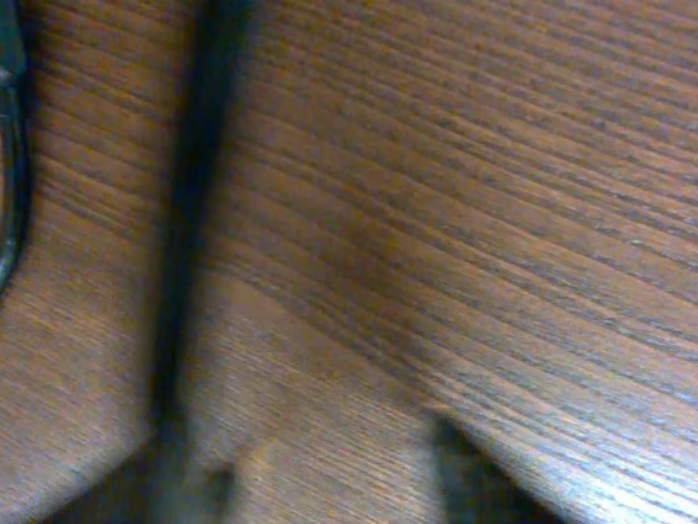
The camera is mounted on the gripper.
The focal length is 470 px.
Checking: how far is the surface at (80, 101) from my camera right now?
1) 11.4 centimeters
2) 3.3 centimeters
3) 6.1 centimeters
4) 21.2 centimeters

1

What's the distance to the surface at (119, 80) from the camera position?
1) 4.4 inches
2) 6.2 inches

1

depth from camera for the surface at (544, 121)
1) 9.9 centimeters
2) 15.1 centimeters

1

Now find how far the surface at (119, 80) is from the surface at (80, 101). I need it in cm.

1.2 centimeters

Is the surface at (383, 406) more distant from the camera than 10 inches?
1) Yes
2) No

2

